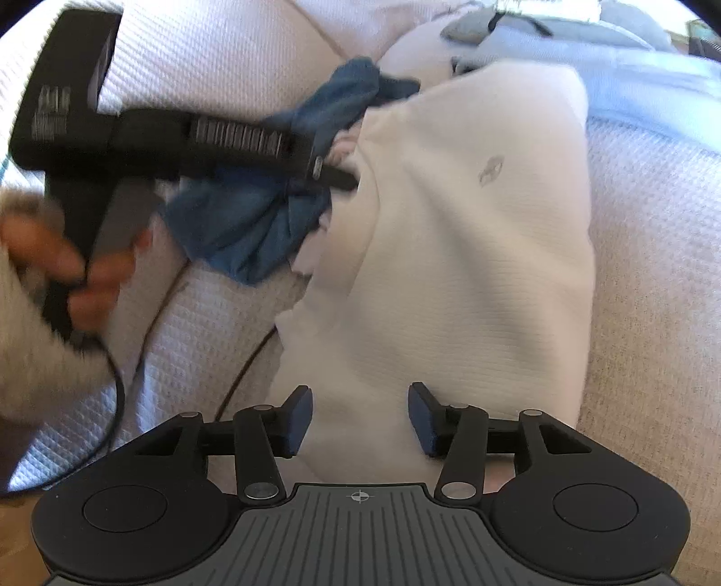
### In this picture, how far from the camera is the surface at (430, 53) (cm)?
43.2 centimeters.

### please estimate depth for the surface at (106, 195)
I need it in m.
0.099 meters.

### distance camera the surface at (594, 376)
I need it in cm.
15.1 centimeters.

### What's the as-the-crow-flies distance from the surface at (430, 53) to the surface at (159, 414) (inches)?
24.6 inches.

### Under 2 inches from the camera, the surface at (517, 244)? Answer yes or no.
No.

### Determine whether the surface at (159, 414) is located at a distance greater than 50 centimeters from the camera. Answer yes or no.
No.

